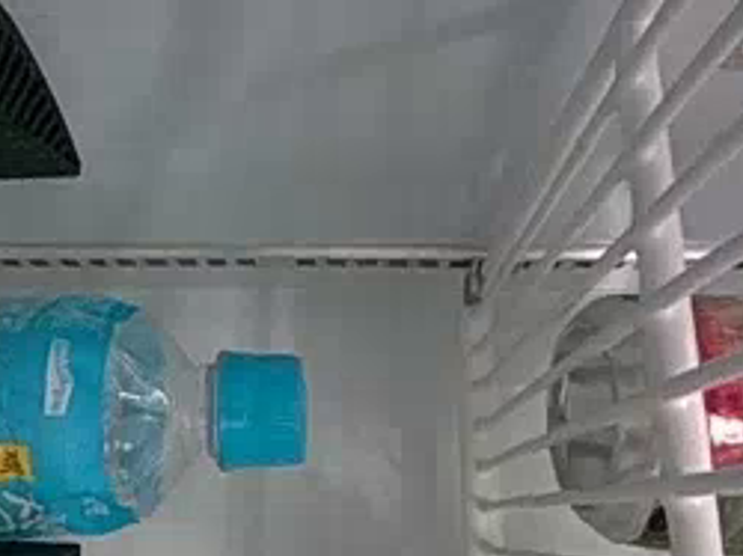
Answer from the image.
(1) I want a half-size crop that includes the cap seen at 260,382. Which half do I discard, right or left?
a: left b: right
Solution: b
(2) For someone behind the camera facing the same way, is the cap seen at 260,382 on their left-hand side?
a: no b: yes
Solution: b
